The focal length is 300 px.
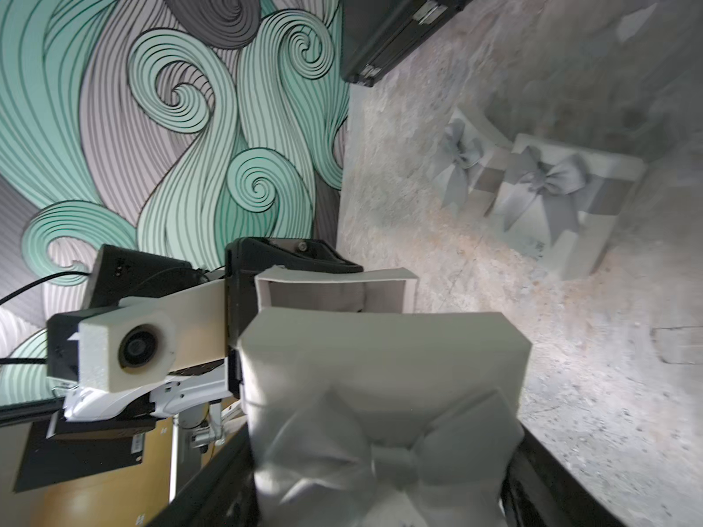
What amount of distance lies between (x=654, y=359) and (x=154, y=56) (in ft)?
2.606

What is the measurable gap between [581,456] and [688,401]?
8.1cm

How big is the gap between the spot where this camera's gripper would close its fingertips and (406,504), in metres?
0.025

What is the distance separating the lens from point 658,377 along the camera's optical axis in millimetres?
159

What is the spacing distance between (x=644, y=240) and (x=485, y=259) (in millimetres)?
126

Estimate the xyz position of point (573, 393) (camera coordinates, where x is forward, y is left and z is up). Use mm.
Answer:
(204, -162, -89)

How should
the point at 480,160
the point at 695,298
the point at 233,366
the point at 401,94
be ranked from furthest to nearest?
1. the point at 401,94
2. the point at 480,160
3. the point at 233,366
4. the point at 695,298

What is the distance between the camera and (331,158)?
2.409 feet

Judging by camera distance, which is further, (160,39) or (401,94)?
(160,39)

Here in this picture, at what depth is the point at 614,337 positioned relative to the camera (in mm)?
180

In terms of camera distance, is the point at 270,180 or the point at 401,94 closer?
the point at 401,94

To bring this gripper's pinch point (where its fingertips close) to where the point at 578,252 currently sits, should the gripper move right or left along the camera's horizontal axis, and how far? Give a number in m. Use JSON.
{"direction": "right", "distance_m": 0.133}

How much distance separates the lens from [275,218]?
0.750 m

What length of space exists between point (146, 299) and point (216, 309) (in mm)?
44

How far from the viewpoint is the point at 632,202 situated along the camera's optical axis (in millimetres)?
170

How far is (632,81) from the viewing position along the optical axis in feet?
0.553

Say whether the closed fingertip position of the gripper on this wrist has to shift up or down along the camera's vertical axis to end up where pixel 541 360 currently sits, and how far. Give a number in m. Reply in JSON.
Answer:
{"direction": "down", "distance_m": 0.024}

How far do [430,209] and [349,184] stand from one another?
317mm

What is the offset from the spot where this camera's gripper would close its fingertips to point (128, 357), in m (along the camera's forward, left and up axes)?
(0.053, 0.112, 0.009)

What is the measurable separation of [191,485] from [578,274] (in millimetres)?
219

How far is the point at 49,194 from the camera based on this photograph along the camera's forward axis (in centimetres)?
60.7

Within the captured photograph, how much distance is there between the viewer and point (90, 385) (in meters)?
0.141

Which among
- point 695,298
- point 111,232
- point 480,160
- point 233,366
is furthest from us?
point 111,232

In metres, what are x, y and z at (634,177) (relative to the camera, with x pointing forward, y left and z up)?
(0.155, -0.161, 0.046)

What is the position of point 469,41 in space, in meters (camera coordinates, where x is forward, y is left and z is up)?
(0.298, -0.124, 0.216)

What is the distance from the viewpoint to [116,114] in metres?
0.590

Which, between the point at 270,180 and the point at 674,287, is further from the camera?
the point at 270,180
